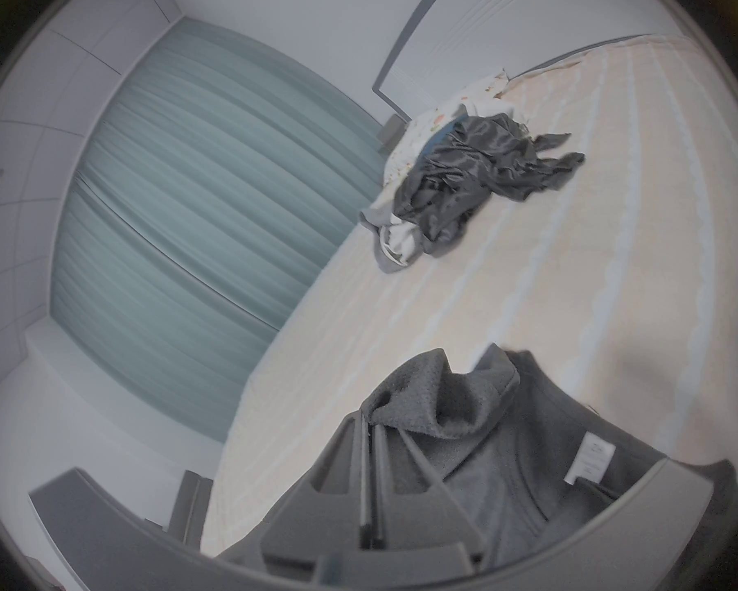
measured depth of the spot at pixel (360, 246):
76 cm
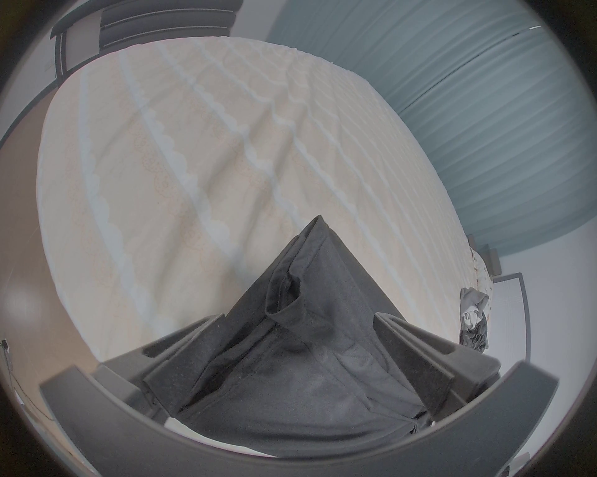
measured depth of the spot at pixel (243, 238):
13 cm
